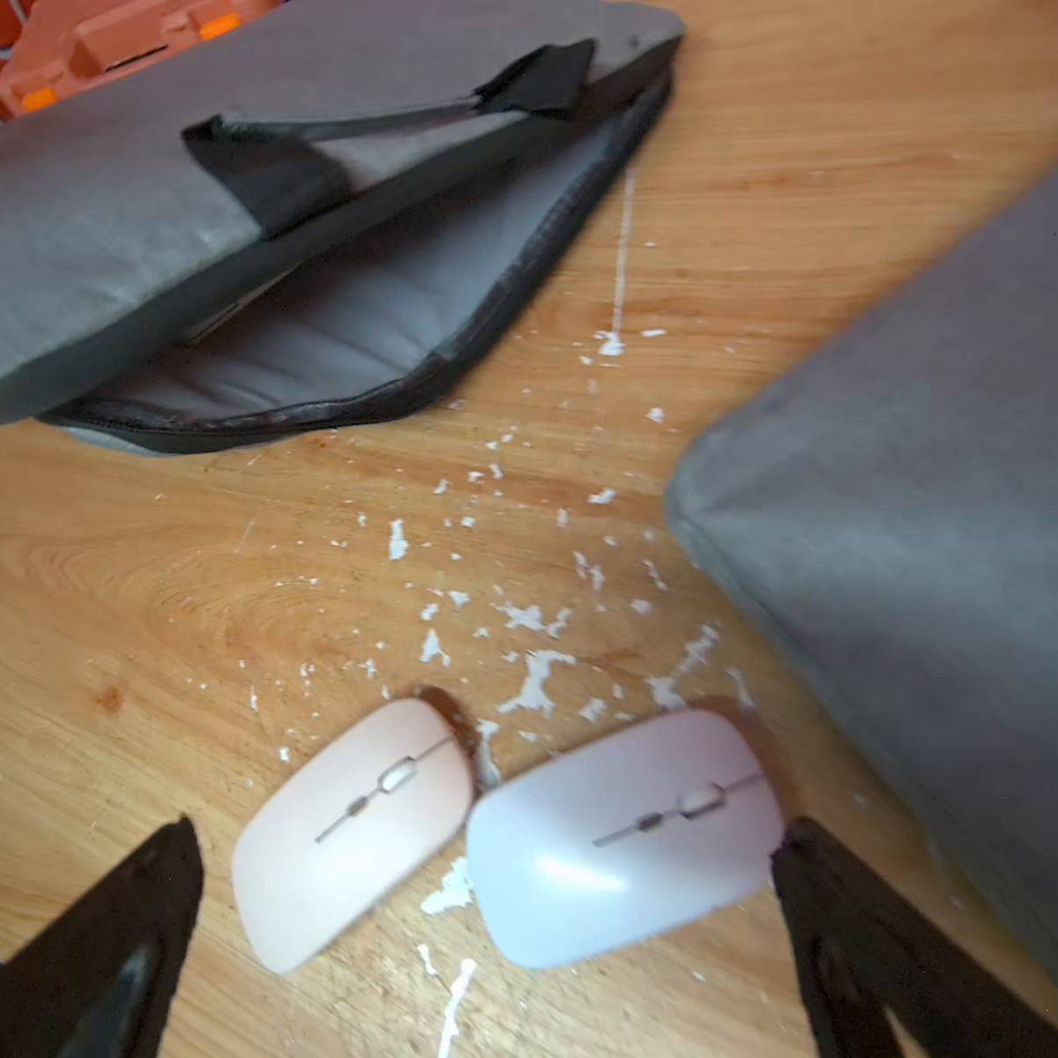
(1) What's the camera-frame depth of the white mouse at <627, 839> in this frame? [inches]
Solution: The white mouse at <627, 839> sits about 7.8 inches away.
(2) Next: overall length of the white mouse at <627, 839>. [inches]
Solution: Probably 4.3 inches.
